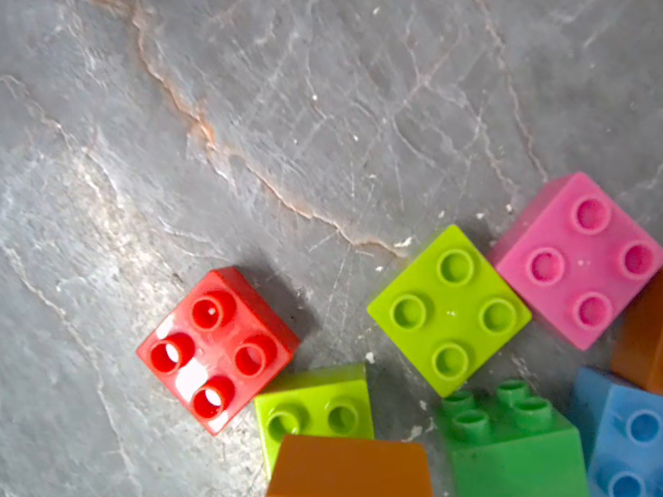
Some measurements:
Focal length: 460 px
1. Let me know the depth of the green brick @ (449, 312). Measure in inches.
4.7 inches from the camera.
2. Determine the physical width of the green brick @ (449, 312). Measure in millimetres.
It's about 31 millimetres across.
